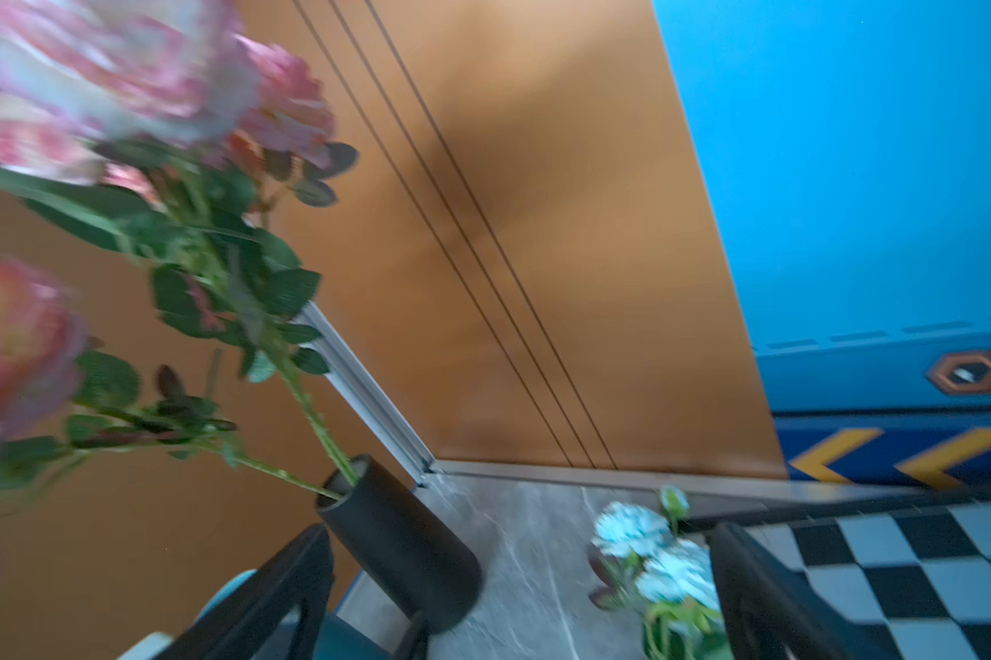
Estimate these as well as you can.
the checkered board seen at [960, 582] vertical offset from gripper line, end-effector frame - 0.177m down
the black vase distance from lens - 0.413m
TCP move to the pink rose seen at [289, 122] (L/R, U/D, F/B) - 0.136m left / 0.085m up / 0.185m forward
claw alignment to the black vase - 0.127m left / 0.295m down
L/R of the checkered board w.r.t. gripper - right
depth at the checkered board - 0.263m
